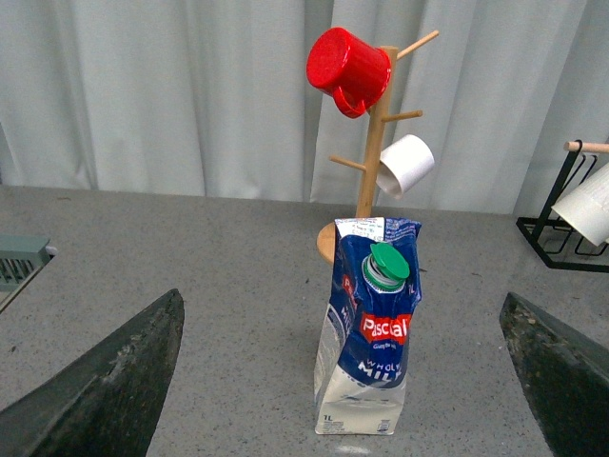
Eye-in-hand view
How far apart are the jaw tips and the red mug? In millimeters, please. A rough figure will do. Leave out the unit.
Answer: 349
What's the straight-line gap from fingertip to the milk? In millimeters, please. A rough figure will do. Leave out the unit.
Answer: 162
